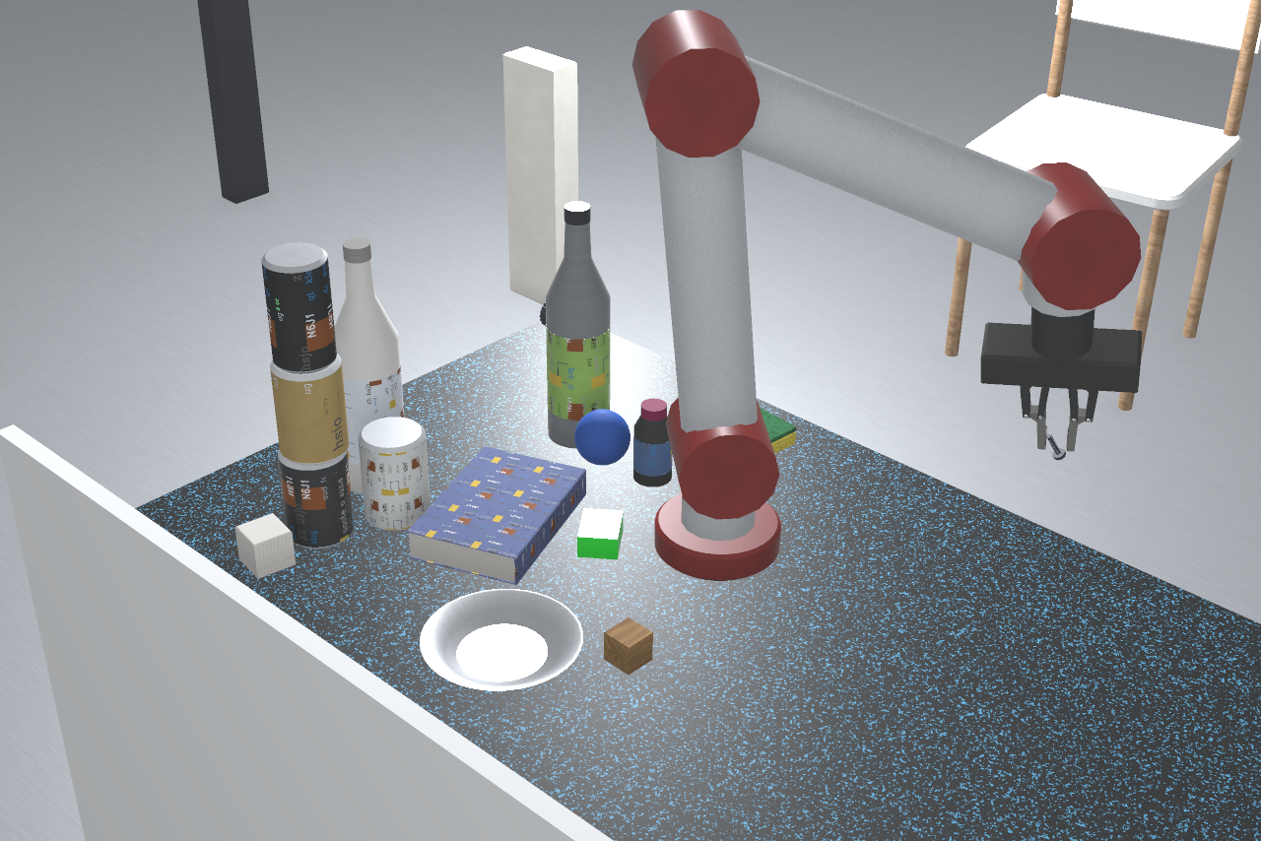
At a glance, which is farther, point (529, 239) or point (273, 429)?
point (529, 239)

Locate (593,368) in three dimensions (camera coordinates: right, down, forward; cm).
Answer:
(-4.4, -6.1, 195.6)

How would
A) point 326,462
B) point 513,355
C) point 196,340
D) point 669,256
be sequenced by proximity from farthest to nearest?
point 196,340 > point 513,355 > point 326,462 > point 669,256

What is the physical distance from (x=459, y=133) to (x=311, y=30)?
3.473ft

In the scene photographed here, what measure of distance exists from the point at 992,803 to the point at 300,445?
2.583 ft

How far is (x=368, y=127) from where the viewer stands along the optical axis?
4.601 meters

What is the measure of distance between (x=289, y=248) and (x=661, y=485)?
20.62 inches

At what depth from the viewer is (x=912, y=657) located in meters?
1.672

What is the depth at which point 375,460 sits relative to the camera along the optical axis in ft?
5.918

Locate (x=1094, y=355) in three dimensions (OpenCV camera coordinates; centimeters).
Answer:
(47.0, -6.5, 168.3)

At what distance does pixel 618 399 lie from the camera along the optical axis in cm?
211.1

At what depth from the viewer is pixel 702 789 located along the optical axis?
1506 mm

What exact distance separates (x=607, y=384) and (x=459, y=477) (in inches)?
8.78

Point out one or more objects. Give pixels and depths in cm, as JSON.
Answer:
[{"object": "book", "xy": [497, 514], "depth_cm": 182.2}, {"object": "cube", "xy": [265, 546], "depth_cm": 176.0}]

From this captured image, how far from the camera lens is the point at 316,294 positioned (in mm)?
1671

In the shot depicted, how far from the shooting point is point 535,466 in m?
1.908

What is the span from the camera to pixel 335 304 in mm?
3669

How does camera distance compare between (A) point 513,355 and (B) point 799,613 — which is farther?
(A) point 513,355
